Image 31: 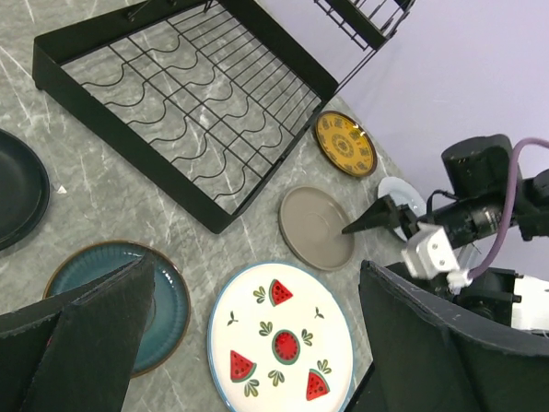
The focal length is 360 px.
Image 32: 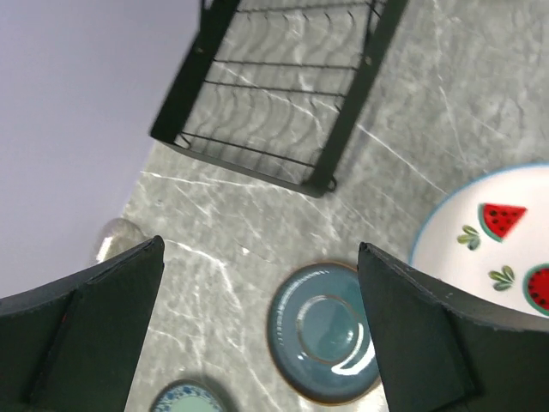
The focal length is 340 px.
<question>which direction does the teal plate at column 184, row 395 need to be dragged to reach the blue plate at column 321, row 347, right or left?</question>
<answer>right</answer>
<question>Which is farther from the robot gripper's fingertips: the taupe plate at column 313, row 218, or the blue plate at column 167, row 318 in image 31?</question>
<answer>taupe plate</answer>
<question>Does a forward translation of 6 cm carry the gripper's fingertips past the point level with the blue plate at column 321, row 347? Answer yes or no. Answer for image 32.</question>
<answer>Yes</answer>
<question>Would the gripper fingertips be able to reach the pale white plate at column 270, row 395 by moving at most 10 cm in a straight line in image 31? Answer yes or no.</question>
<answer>No</answer>
